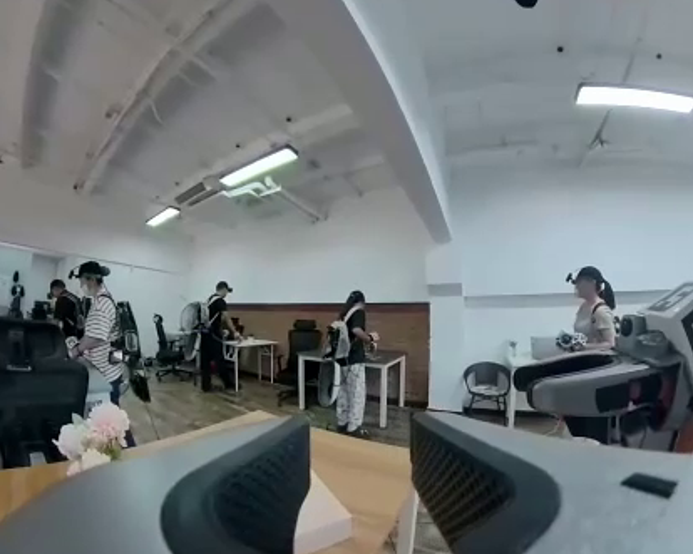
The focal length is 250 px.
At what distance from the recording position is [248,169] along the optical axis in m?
2.719

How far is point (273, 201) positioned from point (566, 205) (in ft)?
12.762

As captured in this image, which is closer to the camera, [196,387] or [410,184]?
[410,184]

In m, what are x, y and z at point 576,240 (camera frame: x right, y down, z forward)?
(2.694, -0.475, 2.326)

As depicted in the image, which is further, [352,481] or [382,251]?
[382,251]

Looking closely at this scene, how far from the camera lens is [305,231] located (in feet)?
13.677

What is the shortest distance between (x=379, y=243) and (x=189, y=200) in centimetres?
277.8

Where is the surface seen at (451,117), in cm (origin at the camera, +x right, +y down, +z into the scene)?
(108.8, -170.7, 233.4)

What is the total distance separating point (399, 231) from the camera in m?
3.420

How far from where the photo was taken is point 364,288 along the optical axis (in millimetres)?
3570

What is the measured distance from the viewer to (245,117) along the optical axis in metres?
2.588

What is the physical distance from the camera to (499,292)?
2.711 m

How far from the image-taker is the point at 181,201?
3.314m

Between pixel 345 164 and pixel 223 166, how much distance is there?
187.4 centimetres

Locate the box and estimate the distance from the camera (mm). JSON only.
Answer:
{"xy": [327, 514], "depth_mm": 373}

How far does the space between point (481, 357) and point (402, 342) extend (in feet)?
3.412

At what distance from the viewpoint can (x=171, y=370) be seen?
4014 mm

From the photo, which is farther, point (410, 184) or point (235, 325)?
point (235, 325)
